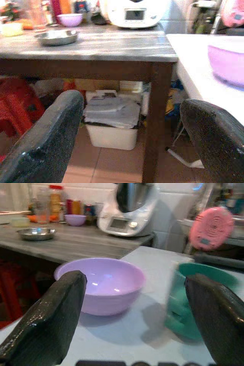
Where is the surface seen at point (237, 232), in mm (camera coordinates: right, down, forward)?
(419, -147, 567)

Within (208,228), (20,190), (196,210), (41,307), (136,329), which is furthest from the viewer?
(20,190)

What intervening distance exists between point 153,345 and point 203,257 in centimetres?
40.2

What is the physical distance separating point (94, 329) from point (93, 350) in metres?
0.036

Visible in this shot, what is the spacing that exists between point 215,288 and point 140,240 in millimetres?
730

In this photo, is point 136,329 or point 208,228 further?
point 208,228

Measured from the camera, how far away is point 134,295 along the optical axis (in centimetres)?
21.8

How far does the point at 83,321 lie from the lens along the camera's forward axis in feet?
0.770

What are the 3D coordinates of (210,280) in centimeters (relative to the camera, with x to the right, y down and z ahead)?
(4.7, 0.4, 8.2)

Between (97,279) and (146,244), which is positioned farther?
(146,244)

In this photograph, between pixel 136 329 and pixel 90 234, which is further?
pixel 90 234

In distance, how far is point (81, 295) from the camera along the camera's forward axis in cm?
9.2

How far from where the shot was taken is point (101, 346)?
19.7 cm

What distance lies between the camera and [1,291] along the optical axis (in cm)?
90.8

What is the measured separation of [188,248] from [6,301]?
1057 mm

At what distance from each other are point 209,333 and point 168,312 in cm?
12.1

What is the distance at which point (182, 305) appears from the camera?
0.570ft

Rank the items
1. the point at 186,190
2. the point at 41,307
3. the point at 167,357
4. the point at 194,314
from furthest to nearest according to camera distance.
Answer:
the point at 186,190 > the point at 167,357 > the point at 194,314 > the point at 41,307

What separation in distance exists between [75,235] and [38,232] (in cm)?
16.9

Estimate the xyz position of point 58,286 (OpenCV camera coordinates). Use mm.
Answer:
(-30, 7, 72)

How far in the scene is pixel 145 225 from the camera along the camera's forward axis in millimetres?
823

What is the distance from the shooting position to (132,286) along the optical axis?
269 millimetres

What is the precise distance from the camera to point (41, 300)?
0.064 metres
